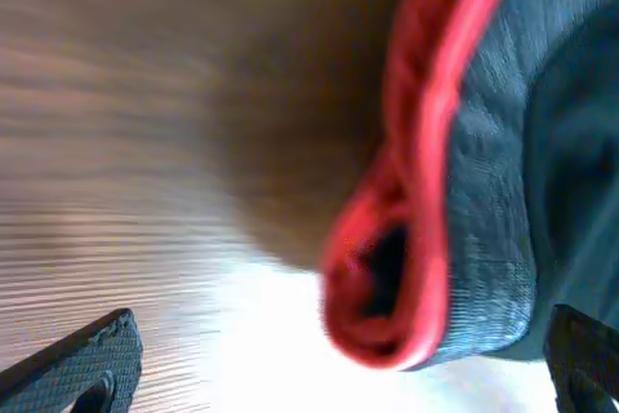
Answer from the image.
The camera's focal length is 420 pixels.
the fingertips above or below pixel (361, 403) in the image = above
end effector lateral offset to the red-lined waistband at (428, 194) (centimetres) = right 2.2
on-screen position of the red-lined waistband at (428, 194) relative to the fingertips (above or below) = above
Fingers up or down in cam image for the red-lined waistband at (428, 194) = up
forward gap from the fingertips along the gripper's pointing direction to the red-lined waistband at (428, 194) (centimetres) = 2.4
